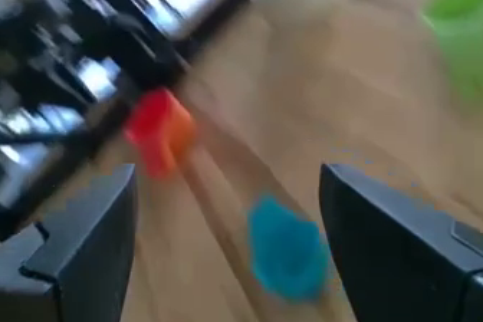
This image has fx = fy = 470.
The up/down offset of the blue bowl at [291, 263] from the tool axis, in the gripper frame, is 20.1 cm down.
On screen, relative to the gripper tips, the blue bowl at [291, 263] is lower.
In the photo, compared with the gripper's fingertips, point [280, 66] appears higher.
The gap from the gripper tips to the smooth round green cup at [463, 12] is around 40.9 cm.
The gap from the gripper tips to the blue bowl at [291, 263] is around 30.2 cm.
